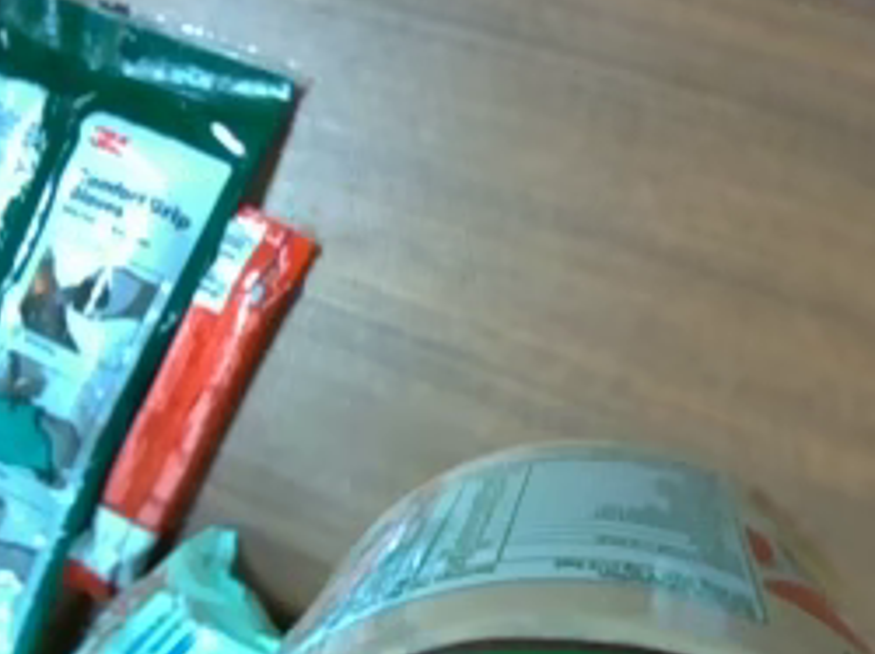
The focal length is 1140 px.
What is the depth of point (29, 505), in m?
0.408
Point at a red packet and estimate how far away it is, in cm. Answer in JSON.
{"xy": [267, 253], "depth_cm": 41.3}
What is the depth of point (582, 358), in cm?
39.6
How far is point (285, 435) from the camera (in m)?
0.415
